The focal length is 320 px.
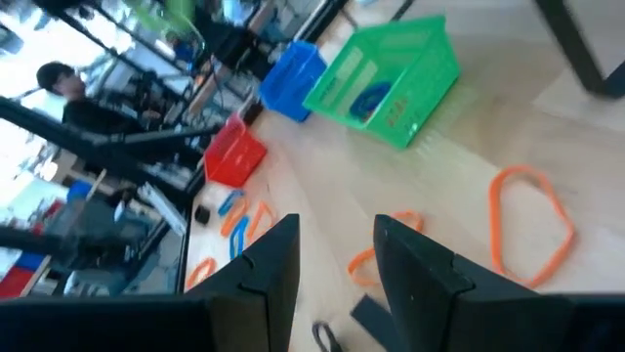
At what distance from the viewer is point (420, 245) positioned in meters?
0.080

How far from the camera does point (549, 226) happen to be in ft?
0.562

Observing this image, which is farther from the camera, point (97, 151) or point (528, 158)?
point (97, 151)

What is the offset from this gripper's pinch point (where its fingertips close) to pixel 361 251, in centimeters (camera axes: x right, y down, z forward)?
(3.1, 4.6, 15.7)

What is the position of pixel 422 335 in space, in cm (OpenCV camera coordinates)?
(2.6, 3.7, 7.3)

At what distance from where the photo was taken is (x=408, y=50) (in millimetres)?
321

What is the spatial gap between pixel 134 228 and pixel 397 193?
298.8 centimetres

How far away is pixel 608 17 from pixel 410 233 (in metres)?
0.238

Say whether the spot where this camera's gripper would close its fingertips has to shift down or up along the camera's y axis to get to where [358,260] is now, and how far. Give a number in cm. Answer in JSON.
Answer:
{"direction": "down", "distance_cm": 5.2}

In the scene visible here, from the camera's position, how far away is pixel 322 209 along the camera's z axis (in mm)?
340

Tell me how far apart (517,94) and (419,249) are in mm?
211

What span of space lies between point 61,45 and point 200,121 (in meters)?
2.054

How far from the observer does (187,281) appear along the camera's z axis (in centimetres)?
53.0

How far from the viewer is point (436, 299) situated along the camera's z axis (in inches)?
2.62

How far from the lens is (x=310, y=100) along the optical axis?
1.250 ft

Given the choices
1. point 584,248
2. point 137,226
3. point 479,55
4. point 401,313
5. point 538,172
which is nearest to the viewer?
point 401,313

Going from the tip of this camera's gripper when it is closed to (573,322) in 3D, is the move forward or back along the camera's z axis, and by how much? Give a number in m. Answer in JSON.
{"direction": "back", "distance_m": 0.073}

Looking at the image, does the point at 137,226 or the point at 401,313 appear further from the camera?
the point at 137,226

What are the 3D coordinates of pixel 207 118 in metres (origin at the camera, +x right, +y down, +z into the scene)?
(-0.675, -0.359, 2.051)

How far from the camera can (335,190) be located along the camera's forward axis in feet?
1.124

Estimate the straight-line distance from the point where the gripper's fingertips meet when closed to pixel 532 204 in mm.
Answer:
139

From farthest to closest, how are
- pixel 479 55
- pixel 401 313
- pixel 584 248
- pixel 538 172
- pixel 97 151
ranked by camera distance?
pixel 97 151 → pixel 479 55 → pixel 538 172 → pixel 584 248 → pixel 401 313

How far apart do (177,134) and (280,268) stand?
70.3cm

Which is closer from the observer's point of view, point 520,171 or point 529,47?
point 520,171

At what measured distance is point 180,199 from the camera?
75.4 cm

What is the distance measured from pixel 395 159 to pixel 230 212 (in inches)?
12.91

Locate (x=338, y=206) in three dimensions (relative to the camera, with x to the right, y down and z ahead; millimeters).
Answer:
(27, 33, 323)
